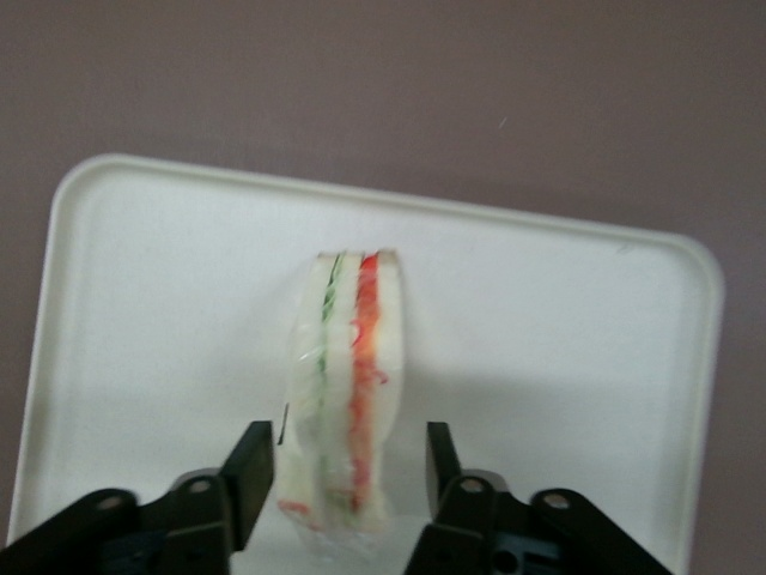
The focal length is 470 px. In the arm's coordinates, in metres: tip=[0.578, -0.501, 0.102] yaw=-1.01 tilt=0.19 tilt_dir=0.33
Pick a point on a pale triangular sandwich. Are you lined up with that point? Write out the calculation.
Pale triangular sandwich: pixel (341, 401)
Where the gripper would land: (354, 416)
Offset right in the picture ~ -0.005 m
Offset up in the picture ~ 0.007 m
Picture right, in the arm's axes = (cos(yaw), sin(yaw)) = (cos(-1.01), sin(-1.01)) = (0.532, -0.847)
Picture up, in the arm's axes = (-sin(yaw), cos(yaw)) = (0.847, 0.532)
Move = offset right * picture right + offset up * picture up = -0.005 * (0.532, -0.847) + 0.007 * (0.847, 0.532) = (0.003, 0.008) m
Target = tip + move = (0.578, -0.501) + (0.003, 0.008) = (0.581, -0.493) m
Length of the move = sqrt(0.003**2 + 0.008**2) = 0.009 m
Lined up (within 0.02 m)? 0.009 < 0.02, so yes
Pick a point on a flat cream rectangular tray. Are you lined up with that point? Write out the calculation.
Flat cream rectangular tray: pixel (563, 359)
Where the gripper would land: (354, 416)
Offset right in the picture ~ 0.119 m
Offset up in the picture ~ 0.015 m
Picture right, in the arm's axes = (cos(yaw), sin(yaw)) = (cos(-1.01), sin(-1.01)) = (0.532, -0.847)
Picture up, in the arm's axes = (-sin(yaw), cos(yaw)) = (0.847, 0.532)
Move = offset right * picture right + offset up * picture up = 0.119 * (0.532, -0.847) + 0.015 * (0.847, 0.532) = (0.076, -0.093) m
Target = tip + move = (0.578, -0.501) + (0.076, -0.093) = (0.654, -0.594) m
Length of the move = sqrt(0.076**2 + (-0.093)**2) = 0.120 m
Lined up (within 0.02 m)? 0.120 >= 0.02, so no
